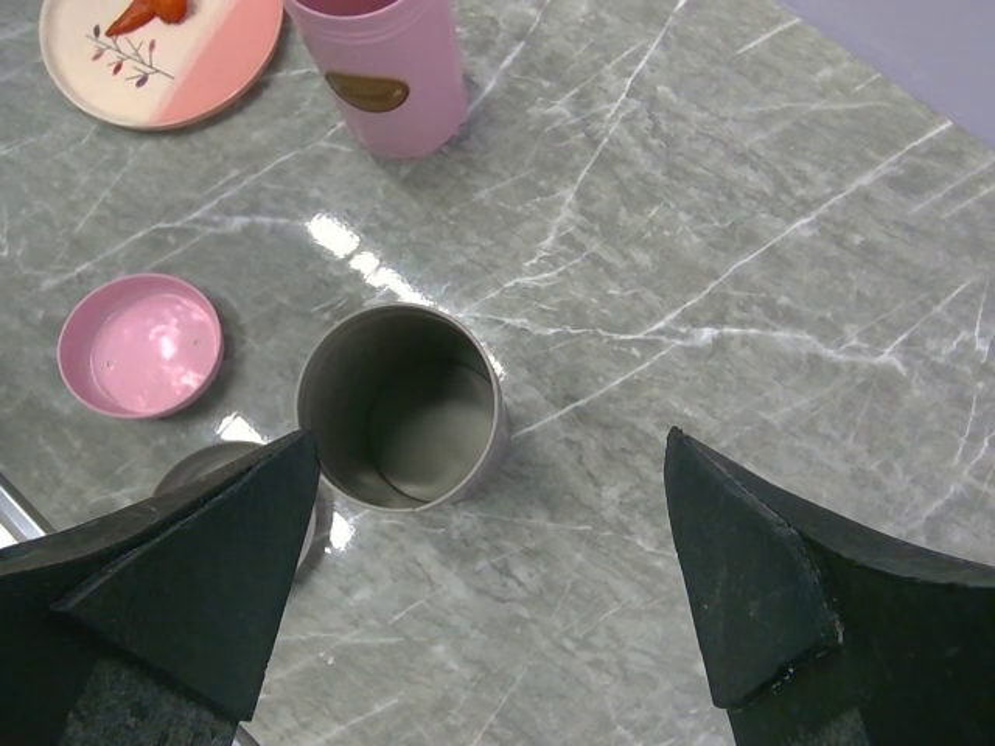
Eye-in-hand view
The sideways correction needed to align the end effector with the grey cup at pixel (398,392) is 7.9 centimetres to the left.
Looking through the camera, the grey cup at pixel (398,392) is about 46.0 centimetres away.
